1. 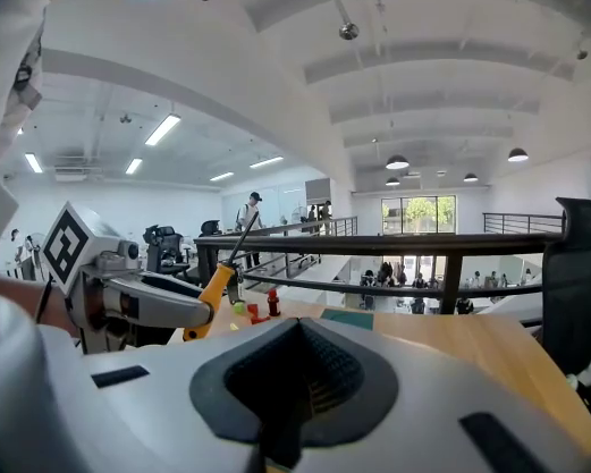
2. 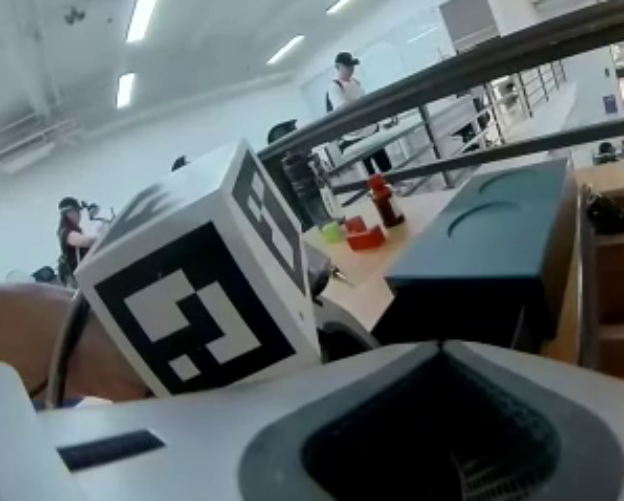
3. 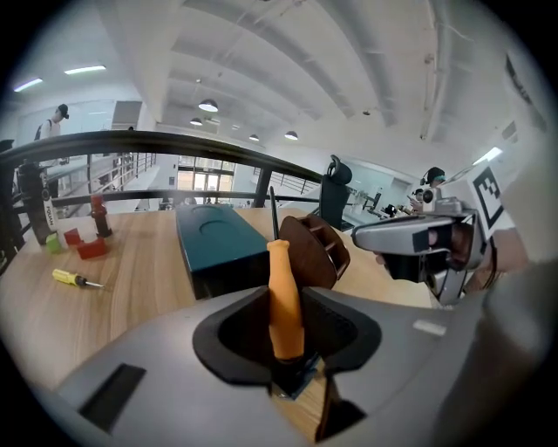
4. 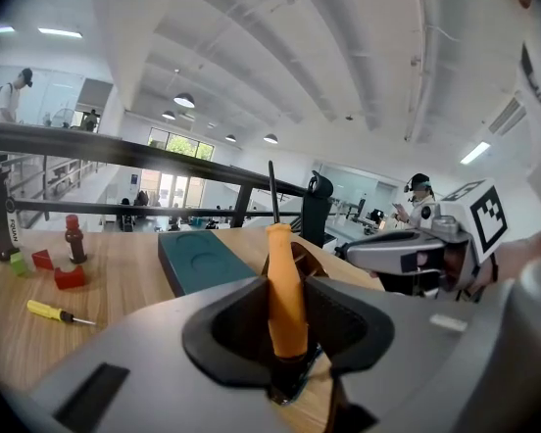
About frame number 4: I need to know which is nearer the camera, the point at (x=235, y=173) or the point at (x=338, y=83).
point at (x=235, y=173)

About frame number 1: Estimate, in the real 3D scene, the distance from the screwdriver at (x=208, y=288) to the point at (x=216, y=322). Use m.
0.53

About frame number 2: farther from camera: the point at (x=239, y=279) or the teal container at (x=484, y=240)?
teal container at (x=484, y=240)

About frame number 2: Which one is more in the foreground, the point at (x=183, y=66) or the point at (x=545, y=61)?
point at (x=545, y=61)

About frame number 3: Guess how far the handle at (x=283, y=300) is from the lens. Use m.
0.09

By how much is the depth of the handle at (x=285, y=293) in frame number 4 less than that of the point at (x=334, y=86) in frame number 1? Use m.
2.66

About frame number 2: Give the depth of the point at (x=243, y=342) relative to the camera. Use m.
0.11

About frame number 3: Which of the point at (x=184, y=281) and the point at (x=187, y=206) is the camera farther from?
point at (x=187, y=206)

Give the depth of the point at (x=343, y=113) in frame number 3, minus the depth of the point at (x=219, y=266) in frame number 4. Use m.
3.18

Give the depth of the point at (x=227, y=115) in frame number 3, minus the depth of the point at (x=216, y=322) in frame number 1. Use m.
4.01

